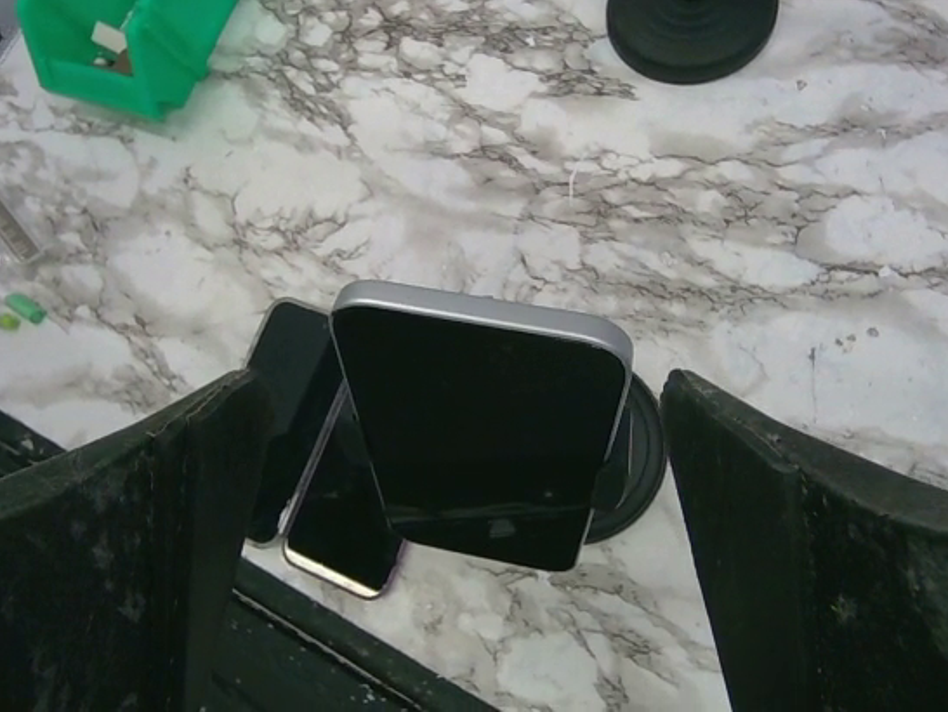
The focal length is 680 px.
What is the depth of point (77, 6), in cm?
53.7
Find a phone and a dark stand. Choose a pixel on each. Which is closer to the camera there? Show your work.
Phone: at (488, 400), depth: about 16.8 cm
Dark stand: at (693, 7), depth: about 44.7 cm
Compare the depths: 16.8 < 44.7
Closer: phone
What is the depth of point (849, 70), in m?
0.432
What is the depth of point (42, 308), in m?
0.512
